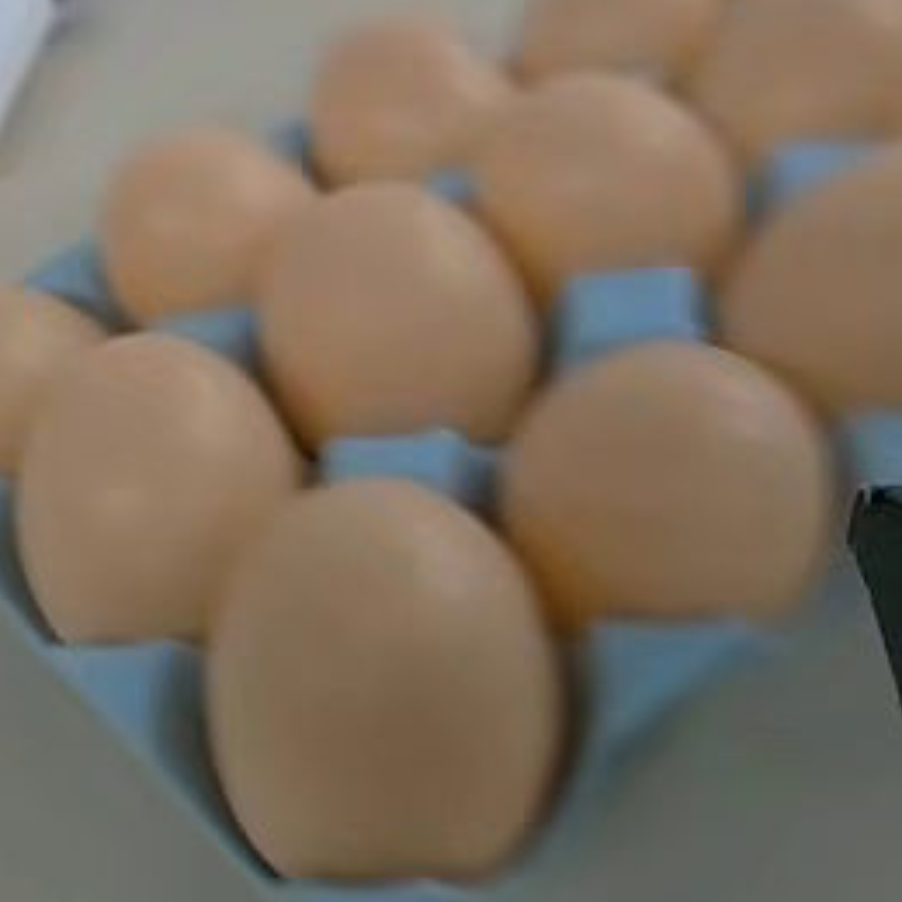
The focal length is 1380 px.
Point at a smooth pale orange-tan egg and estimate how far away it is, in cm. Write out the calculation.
Pixel: (383, 660)
Endpoints: (385, 480), (385, 879)
Size in the image = 879 - 480 = 399 px
True size ≈ 4.5 cm
Depth = focal length · true size / size in the image = 1380 · 4.5 / 399 = 15.6 cm
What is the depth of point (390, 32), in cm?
24.3
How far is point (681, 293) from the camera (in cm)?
20.0
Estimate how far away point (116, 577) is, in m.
0.174
